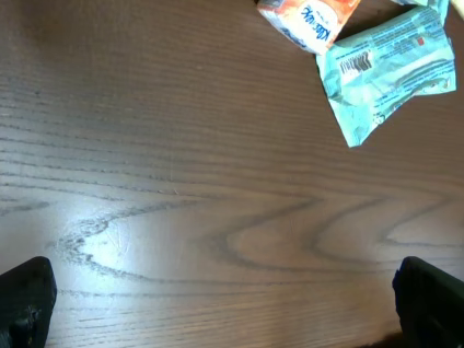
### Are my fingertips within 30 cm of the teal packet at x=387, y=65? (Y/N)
Y

